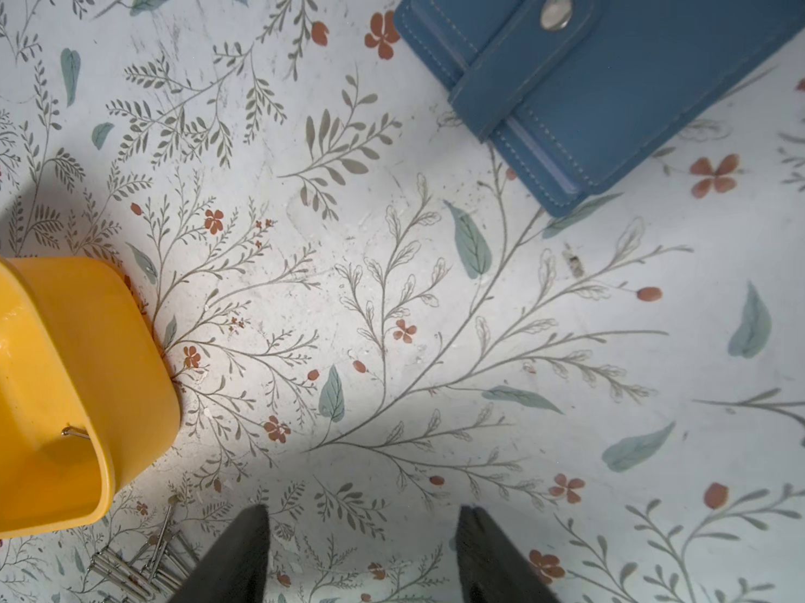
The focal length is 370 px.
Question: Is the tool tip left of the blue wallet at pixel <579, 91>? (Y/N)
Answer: Y

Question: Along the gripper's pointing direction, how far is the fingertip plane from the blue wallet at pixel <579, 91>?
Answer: I'd say 0.082 metres.

